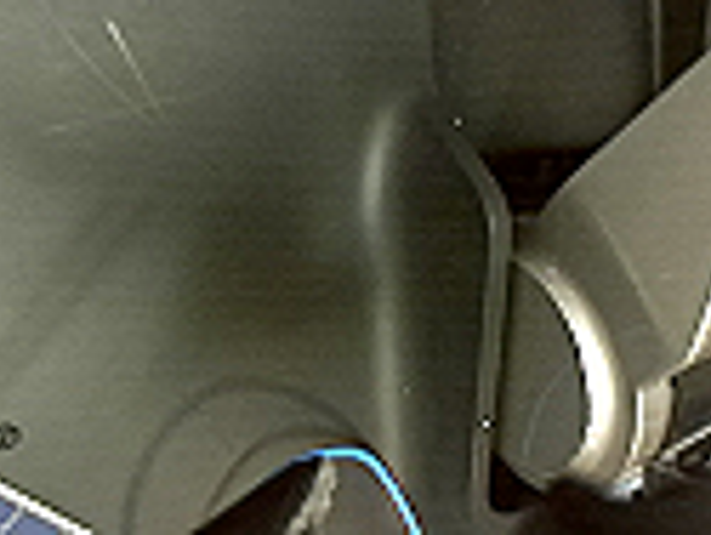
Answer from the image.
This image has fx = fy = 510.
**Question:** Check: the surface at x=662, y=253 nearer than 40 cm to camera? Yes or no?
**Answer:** Yes.

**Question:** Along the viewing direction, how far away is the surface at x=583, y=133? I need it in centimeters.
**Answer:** 29.6 cm.

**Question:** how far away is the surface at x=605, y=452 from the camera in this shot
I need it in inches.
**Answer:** 7.2 in.

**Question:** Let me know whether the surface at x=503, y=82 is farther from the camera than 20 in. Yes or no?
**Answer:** No.

